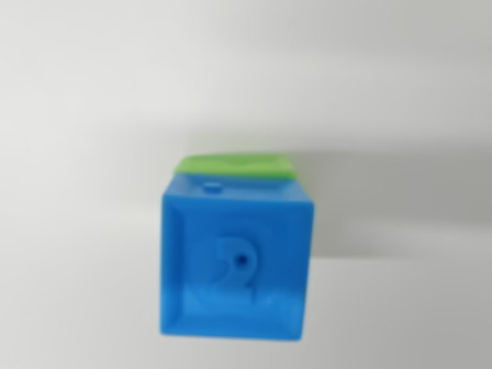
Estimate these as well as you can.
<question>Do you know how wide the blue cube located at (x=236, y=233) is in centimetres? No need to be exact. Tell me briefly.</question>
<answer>I'd say 5 centimeters.</answer>
